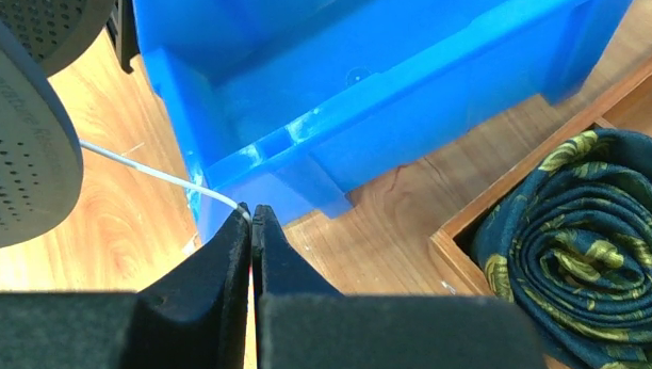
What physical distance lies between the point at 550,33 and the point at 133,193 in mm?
272

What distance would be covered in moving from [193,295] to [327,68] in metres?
0.249

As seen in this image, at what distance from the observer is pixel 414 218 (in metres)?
0.267

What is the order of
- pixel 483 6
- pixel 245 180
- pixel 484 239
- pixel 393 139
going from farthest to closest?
pixel 483 6 > pixel 393 139 > pixel 484 239 > pixel 245 180

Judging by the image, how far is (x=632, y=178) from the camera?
0.656 ft

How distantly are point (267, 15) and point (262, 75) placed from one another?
0.041 m

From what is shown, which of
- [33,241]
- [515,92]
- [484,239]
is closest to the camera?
[484,239]

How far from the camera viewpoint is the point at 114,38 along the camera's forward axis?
1.023 feet

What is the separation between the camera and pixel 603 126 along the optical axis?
20.8cm

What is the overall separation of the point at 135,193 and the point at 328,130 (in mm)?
206

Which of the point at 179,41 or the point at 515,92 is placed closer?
the point at 515,92

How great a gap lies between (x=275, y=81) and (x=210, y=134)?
0.213 ft

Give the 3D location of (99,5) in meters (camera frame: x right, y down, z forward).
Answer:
(-0.068, -0.053, 0.127)

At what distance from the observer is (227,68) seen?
1.051 ft

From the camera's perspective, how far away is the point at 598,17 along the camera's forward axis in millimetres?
188

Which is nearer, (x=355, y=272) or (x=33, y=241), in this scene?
(x=355, y=272)

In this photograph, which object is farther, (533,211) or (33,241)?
(33,241)

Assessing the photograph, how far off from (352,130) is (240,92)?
15.0 cm

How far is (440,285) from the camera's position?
0.255 meters

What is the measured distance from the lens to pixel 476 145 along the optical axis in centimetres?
26.9

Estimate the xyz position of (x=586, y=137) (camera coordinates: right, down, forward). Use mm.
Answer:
(103, -19, 194)

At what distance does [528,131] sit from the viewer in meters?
0.264

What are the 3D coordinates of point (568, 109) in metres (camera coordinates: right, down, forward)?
(0.130, -0.041, 0.262)
